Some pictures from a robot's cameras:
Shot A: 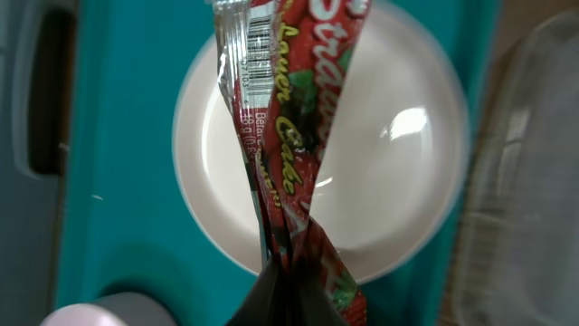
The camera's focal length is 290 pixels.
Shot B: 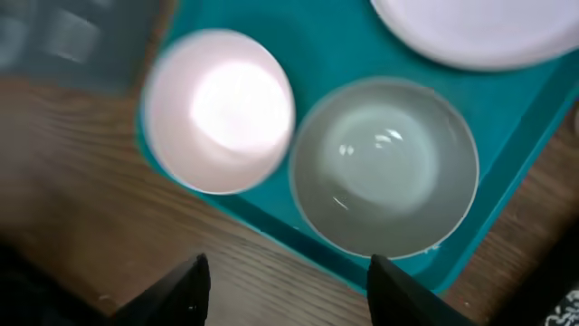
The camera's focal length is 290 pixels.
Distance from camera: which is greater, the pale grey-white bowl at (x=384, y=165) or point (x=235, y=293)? point (x=235, y=293)
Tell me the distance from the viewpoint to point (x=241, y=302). 28.2 cm
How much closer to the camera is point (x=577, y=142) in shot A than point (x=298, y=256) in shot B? 11.0 cm
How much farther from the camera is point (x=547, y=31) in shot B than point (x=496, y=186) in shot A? 2.8 cm
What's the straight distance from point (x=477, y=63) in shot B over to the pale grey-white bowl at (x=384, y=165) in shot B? 9.5 cm
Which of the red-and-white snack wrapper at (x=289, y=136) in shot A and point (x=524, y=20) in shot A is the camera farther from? point (x=524, y=20) in shot A
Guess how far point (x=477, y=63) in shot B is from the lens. 20.5 cm
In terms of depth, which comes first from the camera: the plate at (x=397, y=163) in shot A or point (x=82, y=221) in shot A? the plate at (x=397, y=163) in shot A
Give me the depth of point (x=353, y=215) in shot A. 18.7 cm
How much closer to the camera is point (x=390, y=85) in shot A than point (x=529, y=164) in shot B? 2.8 cm
